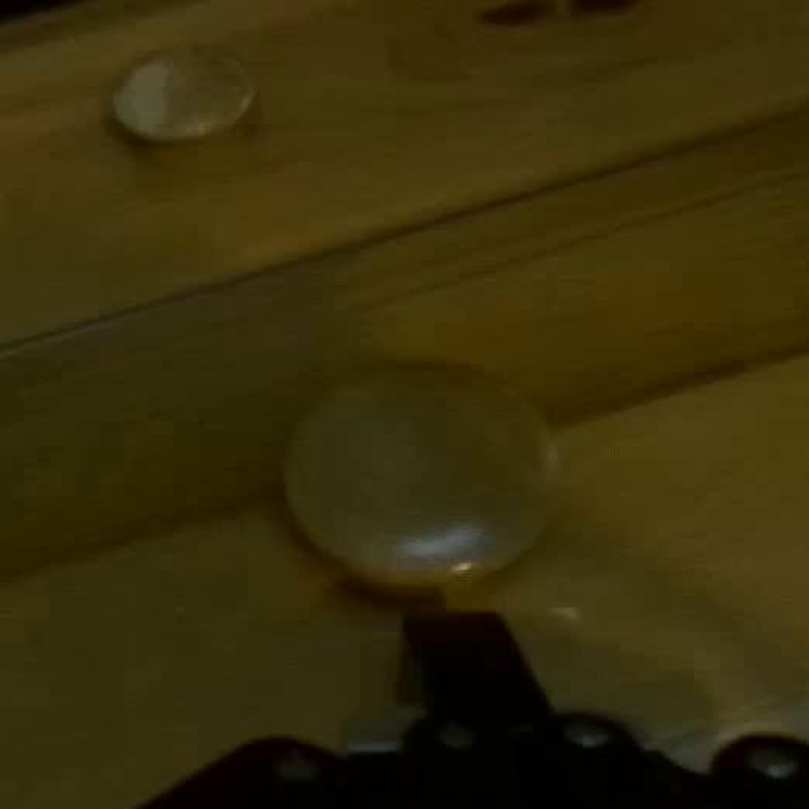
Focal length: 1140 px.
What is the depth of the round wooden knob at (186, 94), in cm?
37.2
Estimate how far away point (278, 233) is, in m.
0.340
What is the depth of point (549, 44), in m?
0.382
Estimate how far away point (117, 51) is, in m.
0.400
